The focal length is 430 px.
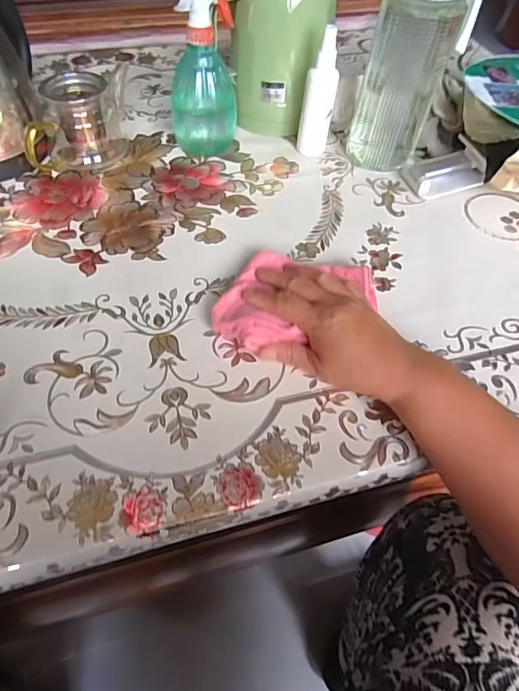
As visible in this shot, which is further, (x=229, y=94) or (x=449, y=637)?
(x=229, y=94)

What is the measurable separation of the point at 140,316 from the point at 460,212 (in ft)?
1.288

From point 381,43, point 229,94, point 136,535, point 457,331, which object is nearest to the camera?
point 136,535

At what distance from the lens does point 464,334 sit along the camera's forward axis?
41.9 centimetres

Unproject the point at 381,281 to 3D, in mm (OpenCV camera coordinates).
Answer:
(125, -66, 452)

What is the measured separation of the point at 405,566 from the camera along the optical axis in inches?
14.55

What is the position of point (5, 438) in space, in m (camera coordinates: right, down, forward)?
(-0.201, 0.074, 0.327)

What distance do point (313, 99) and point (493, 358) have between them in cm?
35.9

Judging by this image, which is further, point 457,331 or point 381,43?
point 381,43

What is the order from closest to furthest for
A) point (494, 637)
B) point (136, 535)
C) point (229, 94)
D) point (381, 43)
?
point (136, 535), point (494, 637), point (381, 43), point (229, 94)

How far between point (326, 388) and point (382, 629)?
0.211m

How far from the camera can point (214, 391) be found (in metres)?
0.366

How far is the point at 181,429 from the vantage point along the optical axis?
1.126 ft

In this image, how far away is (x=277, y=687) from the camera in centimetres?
65.6

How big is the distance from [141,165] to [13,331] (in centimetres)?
27.5

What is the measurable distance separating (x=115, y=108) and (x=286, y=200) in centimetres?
25.5

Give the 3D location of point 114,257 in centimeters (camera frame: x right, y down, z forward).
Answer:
(-15.3, -9.3, 44.4)

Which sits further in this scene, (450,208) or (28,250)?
(450,208)

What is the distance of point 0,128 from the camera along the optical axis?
48.8cm

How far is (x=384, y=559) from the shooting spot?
15.56 inches

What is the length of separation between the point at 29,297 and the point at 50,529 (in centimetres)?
22.4

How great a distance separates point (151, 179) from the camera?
0.521 metres

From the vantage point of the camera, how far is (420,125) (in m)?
0.532
